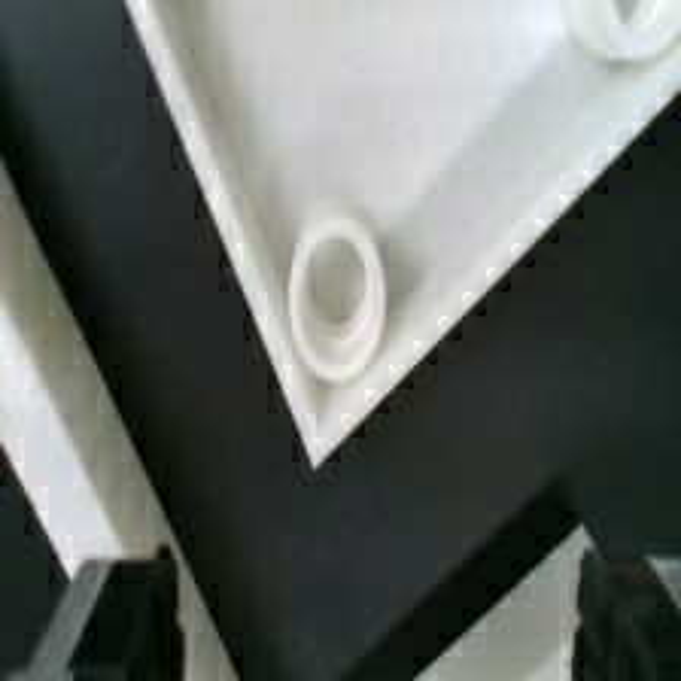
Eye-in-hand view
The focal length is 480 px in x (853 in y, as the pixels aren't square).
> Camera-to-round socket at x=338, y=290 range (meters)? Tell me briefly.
Depth: 0.179 m.
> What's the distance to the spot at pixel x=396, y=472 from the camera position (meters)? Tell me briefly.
Around 0.198 m.
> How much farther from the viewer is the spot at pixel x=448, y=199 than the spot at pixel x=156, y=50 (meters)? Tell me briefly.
Close to 0.034 m.
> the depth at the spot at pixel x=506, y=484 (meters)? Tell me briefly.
0.200 m or so.
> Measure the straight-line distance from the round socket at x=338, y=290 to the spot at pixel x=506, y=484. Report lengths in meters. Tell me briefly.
About 0.085 m, straight-line.
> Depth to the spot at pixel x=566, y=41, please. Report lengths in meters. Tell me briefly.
Around 0.170 m.
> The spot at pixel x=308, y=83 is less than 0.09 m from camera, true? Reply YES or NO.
NO
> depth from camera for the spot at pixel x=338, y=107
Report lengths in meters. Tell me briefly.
Maybe 0.172 m.
